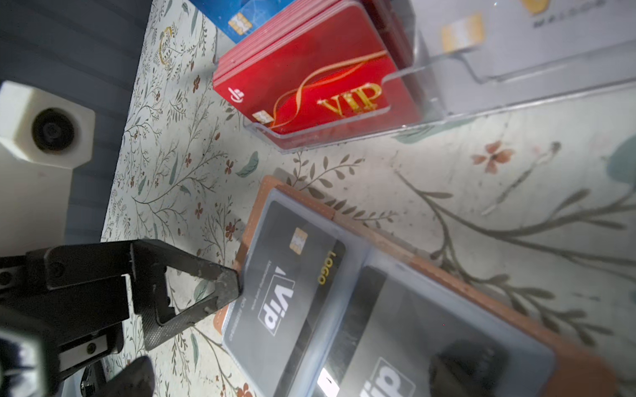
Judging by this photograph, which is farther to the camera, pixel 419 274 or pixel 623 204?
pixel 419 274

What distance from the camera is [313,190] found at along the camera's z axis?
16.0 centimetres

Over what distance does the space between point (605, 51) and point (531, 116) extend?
0.02m

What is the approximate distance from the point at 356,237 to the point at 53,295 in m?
0.15

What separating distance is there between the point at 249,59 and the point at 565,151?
0.12 metres

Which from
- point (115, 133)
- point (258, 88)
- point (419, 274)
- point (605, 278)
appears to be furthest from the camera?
point (115, 133)

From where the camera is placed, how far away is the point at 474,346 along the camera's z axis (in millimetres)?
93

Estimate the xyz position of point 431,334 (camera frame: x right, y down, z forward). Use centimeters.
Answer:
(4.0, 4.5, 10.1)

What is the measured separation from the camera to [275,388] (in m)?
0.13

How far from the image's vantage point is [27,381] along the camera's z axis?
60mm

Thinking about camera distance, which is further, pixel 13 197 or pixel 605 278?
pixel 13 197

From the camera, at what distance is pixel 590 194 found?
0.289 ft

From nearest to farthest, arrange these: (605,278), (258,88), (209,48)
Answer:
1. (605,278)
2. (258,88)
3. (209,48)

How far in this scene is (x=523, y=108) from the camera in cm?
10.2

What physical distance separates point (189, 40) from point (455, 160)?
341 mm

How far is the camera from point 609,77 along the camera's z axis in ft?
0.29

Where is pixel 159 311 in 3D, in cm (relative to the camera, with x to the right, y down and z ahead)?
(-10.2, 6.8, 17.0)

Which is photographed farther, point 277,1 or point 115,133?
point 115,133

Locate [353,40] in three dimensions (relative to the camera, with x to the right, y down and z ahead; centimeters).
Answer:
(1.1, -4.9, 9.7)

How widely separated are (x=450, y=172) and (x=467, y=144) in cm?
1.1

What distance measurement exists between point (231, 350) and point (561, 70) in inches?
7.31

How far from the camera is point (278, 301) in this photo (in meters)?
0.14

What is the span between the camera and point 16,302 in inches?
4.62
